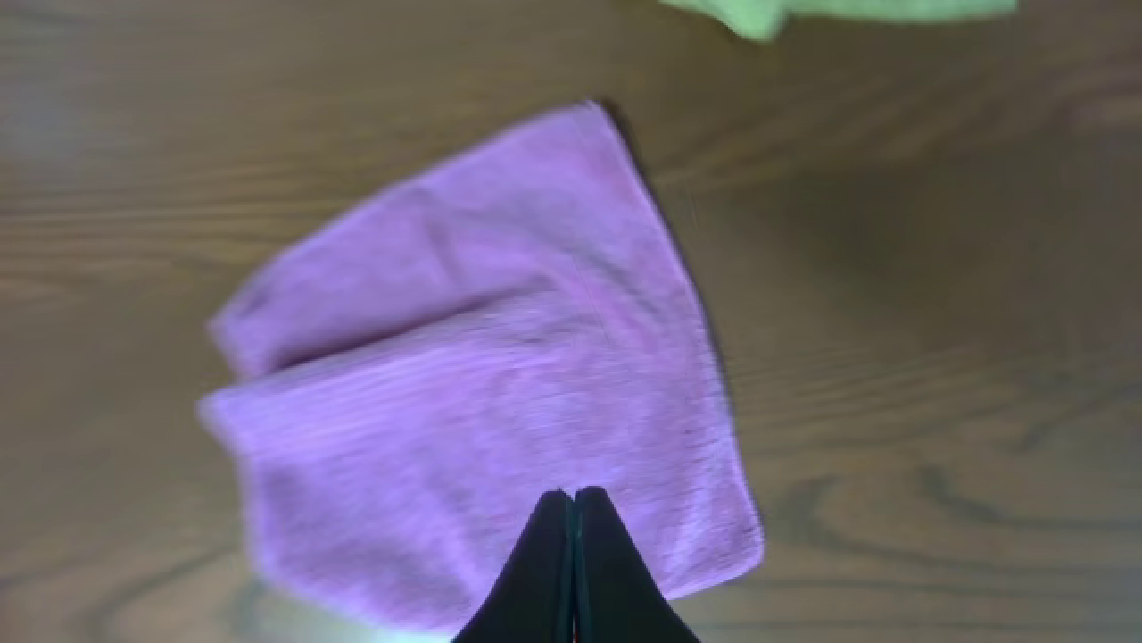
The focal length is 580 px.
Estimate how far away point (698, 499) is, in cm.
32.3
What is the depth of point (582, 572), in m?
0.068
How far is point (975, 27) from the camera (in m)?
0.356
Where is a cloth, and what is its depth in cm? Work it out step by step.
Location: (466, 345)
Edge pixels: (243, 486), (704, 323)
Apparent span = √((704 - 243)² + (486 - 323)²) = 489 px
Real span ≈ 30.2 cm
Depth = focal length · real span / apparent span = 580 · 30.2 / 489 = 35.8 cm
